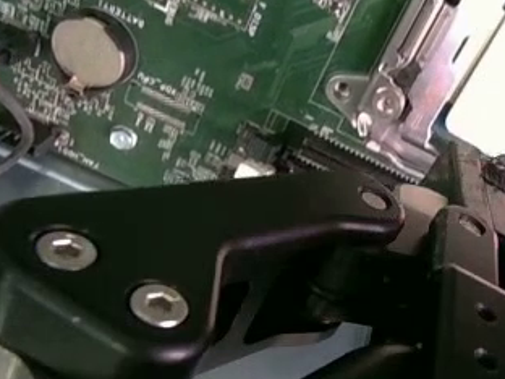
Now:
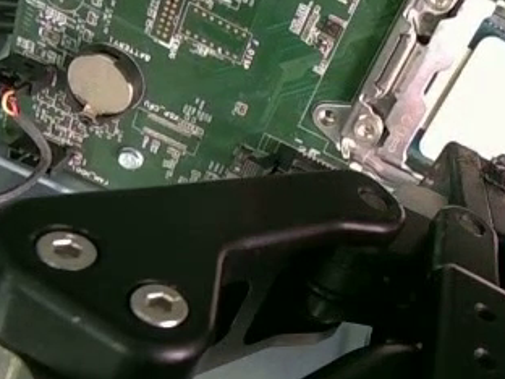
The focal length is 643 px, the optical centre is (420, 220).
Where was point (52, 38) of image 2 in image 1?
[34, 0]
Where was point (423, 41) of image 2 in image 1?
[452, 2]
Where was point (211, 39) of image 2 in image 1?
[212, 2]
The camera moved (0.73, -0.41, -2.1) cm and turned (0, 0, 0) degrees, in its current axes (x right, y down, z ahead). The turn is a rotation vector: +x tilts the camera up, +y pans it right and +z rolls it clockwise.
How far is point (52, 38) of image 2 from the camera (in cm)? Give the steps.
Same point in image 1: (34, 0)
Lens distortion: small
Without the rotation = (34, 0) rotated by (0, 0, 0) degrees = (34, 0)
Shift in y = 0 - 38 = -38 px
Pixels from centre = 0 - 220 = -220 px
Depth = (focal length · move down - pixels from centre · move ahead) / shift = (643 · (-0.41) - (-220) · (-2.1)) / (-38) = (-263.63 - 462) / (-38) = -725.63 / (-38) = 19.1 cm
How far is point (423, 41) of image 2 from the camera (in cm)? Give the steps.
Same point in image 1: (452, 2)
Lens distortion: small
Without the rotation = (452, 2) rotated by (0, 0, 0) degrees = (452, 2)
Shift in y = 2 - 41 = -39 px
Pixels from centre = 2 - 220 = -218 px
Depth = (focal length · move down - pixels from centre · move ahead) / shift = (643 · (-0.41) - (-218) · (-2.1)) / (-39) = (-263.63 - 457.8) / (-39) = -721.43 / (-39) = 18.5 cm
